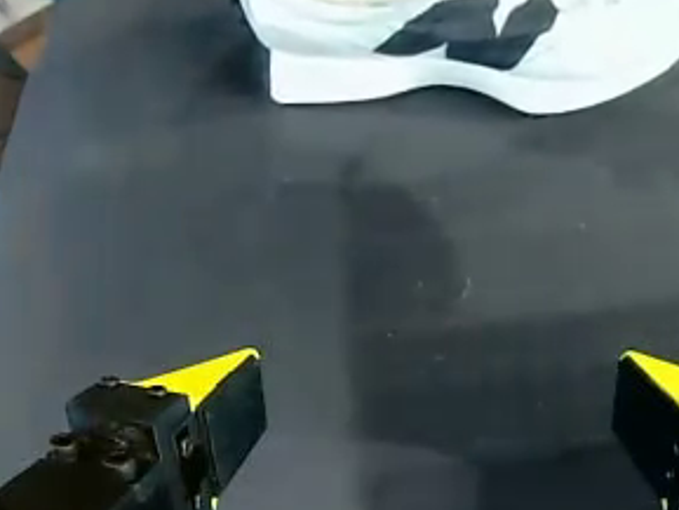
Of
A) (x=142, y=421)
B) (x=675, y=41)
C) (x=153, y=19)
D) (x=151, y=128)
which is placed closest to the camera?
(x=142, y=421)

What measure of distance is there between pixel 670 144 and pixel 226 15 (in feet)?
1.069

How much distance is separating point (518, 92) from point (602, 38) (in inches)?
2.30

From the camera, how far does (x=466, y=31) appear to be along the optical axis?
0.727 feet

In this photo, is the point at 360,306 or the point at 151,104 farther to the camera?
the point at 151,104

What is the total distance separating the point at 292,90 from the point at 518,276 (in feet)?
0.559

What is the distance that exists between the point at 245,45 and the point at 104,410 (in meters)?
0.297

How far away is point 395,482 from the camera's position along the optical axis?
23.3 centimetres

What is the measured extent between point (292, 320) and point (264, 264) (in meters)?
0.036

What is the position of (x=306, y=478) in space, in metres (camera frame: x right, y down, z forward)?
(-0.022, 0.117, 0.242)

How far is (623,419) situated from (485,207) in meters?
0.177

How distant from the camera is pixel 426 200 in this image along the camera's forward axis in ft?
0.881

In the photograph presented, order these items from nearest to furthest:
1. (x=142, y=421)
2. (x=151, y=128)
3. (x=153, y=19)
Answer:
(x=142, y=421)
(x=151, y=128)
(x=153, y=19)

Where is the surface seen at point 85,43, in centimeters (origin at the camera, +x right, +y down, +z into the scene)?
(-22.9, -16.8, 36.0)

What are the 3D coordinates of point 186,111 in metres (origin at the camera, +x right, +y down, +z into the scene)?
(-0.107, -0.093, 0.316)

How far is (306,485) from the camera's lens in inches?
9.50

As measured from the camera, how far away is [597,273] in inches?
9.42

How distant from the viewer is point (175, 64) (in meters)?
0.330

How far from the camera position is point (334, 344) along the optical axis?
0.258 m

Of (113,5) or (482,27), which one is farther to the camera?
(113,5)

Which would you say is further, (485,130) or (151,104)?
(151,104)

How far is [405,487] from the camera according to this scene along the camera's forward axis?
9.13 inches

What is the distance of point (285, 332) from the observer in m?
0.264
